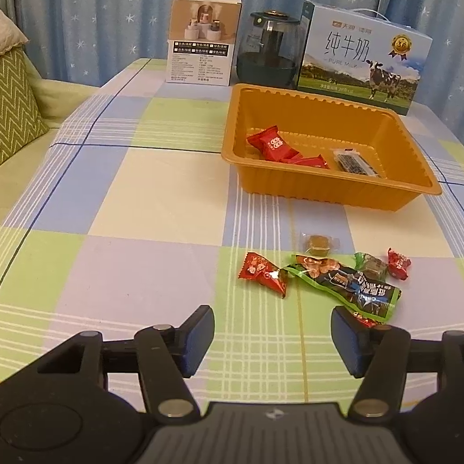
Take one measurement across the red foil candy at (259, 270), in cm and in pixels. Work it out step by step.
Actual span: about 4.4 cm
Opposite edges: (243, 263), (286, 282)
Span in pixels = sqrt((286 - 243)^2 + (282 - 263)^2) = 47 px
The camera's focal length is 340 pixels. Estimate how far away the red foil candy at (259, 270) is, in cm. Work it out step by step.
Depth = focal length * actual span / span in pixels = 340 * 4.4 / 47 = 31.8 cm
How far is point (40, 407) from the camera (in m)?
0.050
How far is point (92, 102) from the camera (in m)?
0.520
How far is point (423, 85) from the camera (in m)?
0.847
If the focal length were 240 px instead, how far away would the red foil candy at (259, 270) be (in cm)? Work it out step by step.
Depth = focal length * actual span / span in pixels = 240 * 4.4 / 47 = 22.5 cm
